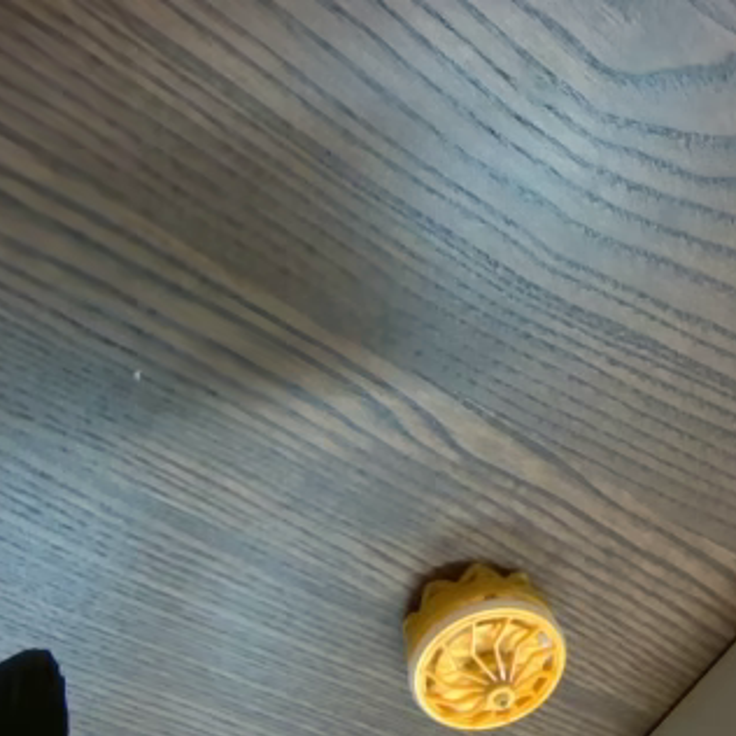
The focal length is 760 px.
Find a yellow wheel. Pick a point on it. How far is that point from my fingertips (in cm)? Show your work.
Where the fingertips would meet: at (431, 689), depth ≈ 9.5 cm
Yellow wheel: at (485, 641), depth ≈ 23.7 cm
Forward = object depth - fingertip depth = 23.7 - 9.5 = 14.2 cm
Right of the fingertips ≈ 1.6 cm
Down from the fingertips ≈ 3.5 cm
Distance = √(forward² + right² + down²) = √(14.2² + 1.6² + 3.5²) = 14.7 cm
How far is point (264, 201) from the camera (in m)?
0.195
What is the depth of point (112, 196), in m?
0.188
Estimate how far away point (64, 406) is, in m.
0.206
